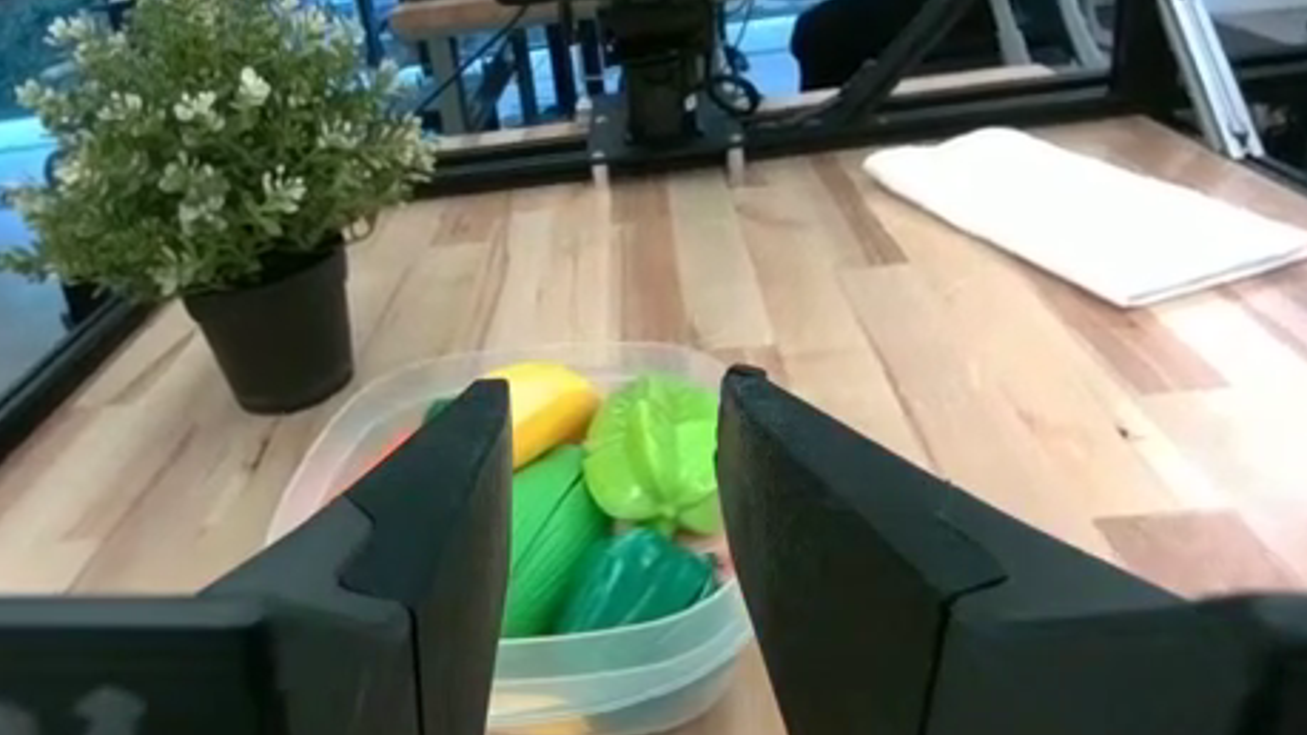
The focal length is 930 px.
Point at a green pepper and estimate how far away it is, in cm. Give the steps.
Pixel: (642, 576)
Endpoints: (572, 586), (712, 563)
Size in pixels = sqrt((712 - 572)^2 + (586 - 563)^2) = 142 px
Physical size: about 4.2 cm
Depth = focal length * physical size / size in pixels = 930 * 4.2 / 142 = 27.5 cm
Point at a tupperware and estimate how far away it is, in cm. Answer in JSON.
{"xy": [610, 685], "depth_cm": 24.2}
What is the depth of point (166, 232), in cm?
39.7
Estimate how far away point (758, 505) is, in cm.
9.0
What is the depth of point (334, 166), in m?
0.417
